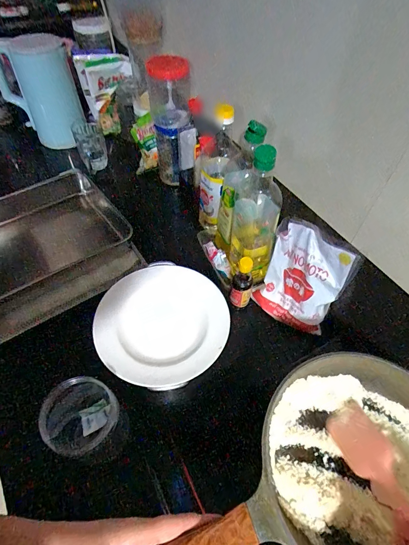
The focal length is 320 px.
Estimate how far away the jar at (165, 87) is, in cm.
70.4
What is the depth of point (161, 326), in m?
0.501
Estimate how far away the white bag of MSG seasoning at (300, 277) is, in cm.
58.7
